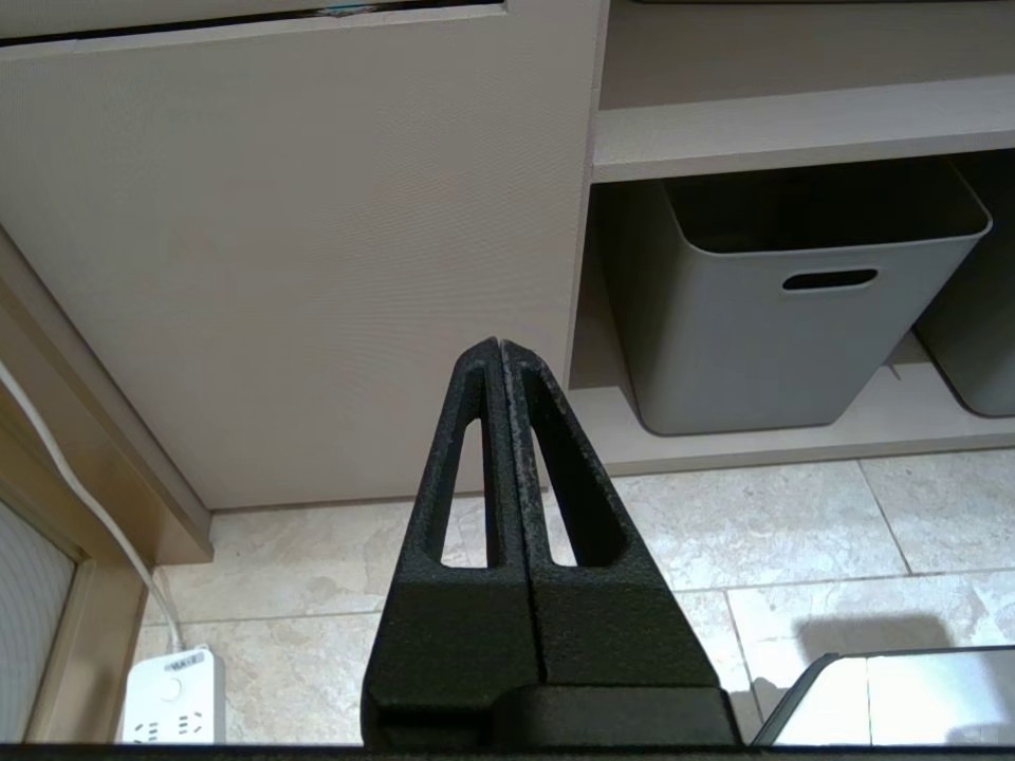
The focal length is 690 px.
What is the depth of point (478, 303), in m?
0.565
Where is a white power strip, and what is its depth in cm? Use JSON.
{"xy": [173, 685], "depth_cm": 69.2}
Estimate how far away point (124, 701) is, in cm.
71.8
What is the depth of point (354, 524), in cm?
82.9
